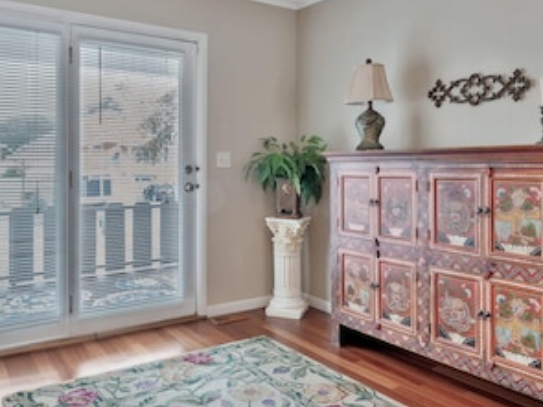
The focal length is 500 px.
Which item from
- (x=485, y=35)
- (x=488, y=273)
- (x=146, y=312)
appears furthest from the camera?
(x=146, y=312)

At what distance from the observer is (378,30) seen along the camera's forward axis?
3594 mm

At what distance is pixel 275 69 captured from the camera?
425cm

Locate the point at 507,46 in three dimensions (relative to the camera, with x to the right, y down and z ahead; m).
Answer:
(1.32, -0.88, 2.78)

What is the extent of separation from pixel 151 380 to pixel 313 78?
2662 mm

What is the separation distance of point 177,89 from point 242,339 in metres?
1.89

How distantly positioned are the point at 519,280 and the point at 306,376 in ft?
4.06

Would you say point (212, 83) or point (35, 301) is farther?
point (212, 83)

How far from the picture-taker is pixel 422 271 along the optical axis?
108 inches

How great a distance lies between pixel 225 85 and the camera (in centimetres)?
397

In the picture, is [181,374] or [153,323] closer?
[181,374]

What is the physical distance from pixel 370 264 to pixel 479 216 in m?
0.80

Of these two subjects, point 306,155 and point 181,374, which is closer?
point 181,374

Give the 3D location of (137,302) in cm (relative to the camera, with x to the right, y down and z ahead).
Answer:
(-98, 72, 371)

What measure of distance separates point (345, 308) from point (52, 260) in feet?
6.41

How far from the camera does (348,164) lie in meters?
3.22

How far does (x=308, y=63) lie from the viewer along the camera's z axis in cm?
424

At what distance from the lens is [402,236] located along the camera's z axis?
2865mm

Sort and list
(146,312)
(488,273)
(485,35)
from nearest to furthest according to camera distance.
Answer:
1. (488,273)
2. (485,35)
3. (146,312)

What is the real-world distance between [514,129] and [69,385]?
9.21 feet

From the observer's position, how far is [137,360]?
10.2ft

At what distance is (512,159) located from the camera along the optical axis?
2.29 metres

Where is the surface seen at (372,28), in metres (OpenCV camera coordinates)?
(0.75, -1.28, 3.63)
